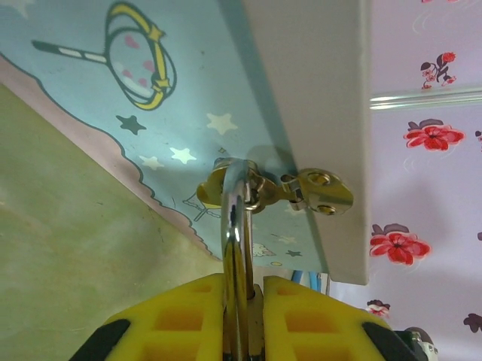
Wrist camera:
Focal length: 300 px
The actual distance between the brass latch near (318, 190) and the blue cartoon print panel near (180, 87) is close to 3.9 centimeters.
